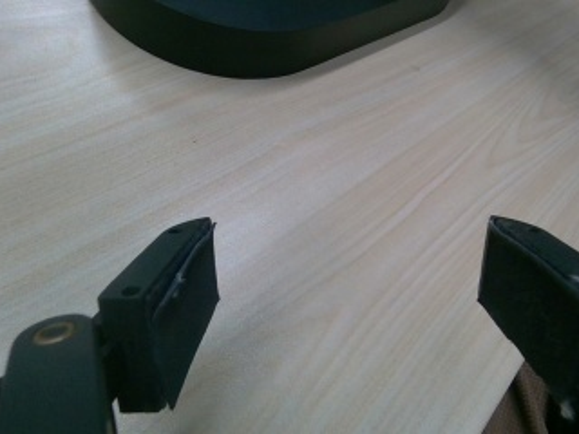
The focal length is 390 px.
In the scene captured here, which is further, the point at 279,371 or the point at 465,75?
the point at 465,75

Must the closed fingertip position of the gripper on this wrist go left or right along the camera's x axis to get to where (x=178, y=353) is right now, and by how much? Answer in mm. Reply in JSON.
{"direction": "left", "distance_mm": 38}

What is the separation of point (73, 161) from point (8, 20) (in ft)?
0.286

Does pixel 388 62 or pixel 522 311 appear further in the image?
pixel 388 62

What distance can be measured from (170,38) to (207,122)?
4.4 centimetres

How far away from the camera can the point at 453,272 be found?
0.177 meters

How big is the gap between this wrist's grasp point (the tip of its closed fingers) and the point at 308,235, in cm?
5.6

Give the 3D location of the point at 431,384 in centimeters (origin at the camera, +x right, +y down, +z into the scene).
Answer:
(5.5, 6.4, 14.7)

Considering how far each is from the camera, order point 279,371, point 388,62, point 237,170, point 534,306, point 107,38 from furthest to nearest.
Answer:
1. point 388,62
2. point 107,38
3. point 237,170
4. point 279,371
5. point 534,306

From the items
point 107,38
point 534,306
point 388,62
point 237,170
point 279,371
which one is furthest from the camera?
point 388,62

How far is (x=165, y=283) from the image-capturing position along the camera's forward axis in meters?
0.073

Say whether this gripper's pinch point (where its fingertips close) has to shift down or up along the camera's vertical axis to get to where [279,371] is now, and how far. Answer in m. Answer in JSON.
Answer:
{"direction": "down", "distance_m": 0.047}

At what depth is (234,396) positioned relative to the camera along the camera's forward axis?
0.423ft

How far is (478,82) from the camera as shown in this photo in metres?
0.265

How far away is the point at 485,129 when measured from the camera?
0.240m

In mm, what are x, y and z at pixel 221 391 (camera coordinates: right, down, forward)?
(-22, 57, 129)

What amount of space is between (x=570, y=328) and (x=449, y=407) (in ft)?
0.310

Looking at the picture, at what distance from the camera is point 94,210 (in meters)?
0.150

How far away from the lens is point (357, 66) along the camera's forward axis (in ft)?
0.781

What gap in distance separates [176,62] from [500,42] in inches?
10.14

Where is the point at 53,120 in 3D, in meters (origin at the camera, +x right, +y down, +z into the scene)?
(-0.097, -0.040, 0.166)

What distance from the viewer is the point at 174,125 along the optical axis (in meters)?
0.180

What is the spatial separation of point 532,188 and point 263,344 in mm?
183

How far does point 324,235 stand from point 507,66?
0.748ft

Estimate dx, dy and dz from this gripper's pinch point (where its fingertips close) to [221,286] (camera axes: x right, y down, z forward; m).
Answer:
(-0.042, 0.019, 0.035)

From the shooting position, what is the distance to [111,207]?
0.152 m

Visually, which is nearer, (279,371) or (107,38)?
(279,371)
